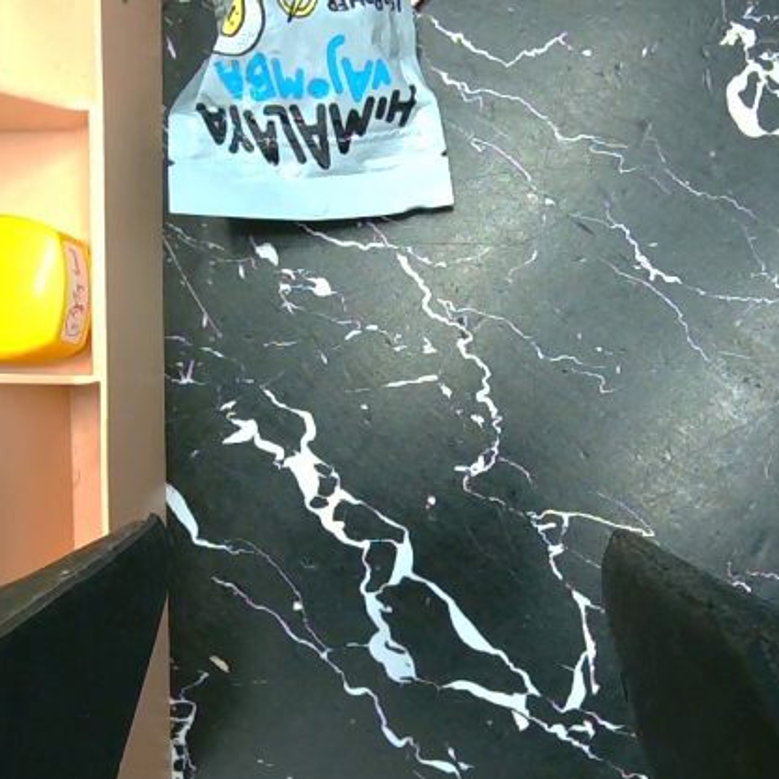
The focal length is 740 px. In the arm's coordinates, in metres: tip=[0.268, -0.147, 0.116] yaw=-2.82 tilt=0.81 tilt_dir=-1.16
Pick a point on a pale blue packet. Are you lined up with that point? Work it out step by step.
Pale blue packet: pixel (305, 120)
Going straight down, the gripper lands at: (414, 488)
Gap right in the picture ~ -0.034 m
Gap up in the picture ~ 0.118 m
Picture right, in the arm's axes = (cos(yaw), sin(yaw)) = (cos(-2.82), sin(-2.82)) = (-0.949, -0.316)
Picture up, in the arm's axes = (-sin(yaw), cos(yaw)) = (0.316, -0.949)
Move = gap right * picture right + gap up * picture up = -0.034 * (-0.949, -0.316) + 0.118 * (0.316, -0.949) = (0.070, -0.101) m
New position = tip + move = (0.268, -0.147) + (0.070, -0.101) = (0.338, -0.248) m
Length of the move = sqrt(0.070**2 + (-0.101)**2) = 0.123 m
Lined up (within 0.02 m)? 0.123 >= 0.02, so no
